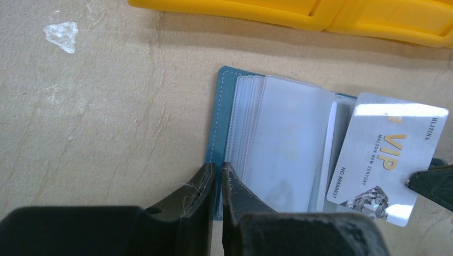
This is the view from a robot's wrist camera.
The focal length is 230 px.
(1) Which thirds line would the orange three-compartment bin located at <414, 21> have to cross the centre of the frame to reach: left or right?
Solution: left
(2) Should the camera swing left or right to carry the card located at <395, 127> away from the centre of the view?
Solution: left
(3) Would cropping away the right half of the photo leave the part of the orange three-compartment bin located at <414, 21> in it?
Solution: no
